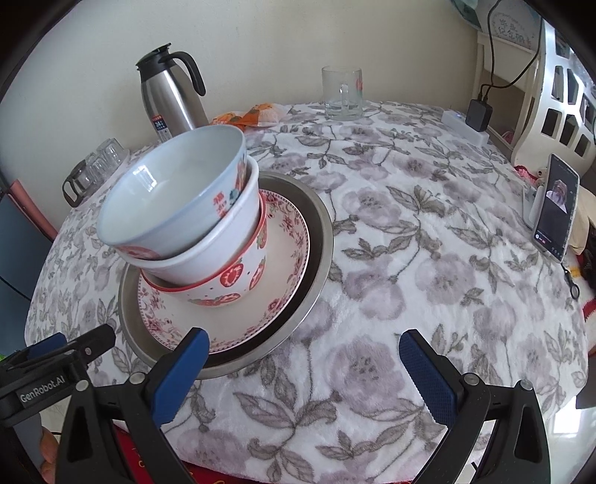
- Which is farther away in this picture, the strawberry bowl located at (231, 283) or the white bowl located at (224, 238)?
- the strawberry bowl
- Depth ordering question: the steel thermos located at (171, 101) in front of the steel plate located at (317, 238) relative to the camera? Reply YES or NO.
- NO
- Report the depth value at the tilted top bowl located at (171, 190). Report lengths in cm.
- 14.8cm
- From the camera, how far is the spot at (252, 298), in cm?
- 19.0cm
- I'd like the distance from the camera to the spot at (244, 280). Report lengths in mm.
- 160mm
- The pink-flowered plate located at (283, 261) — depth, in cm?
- 20.5cm
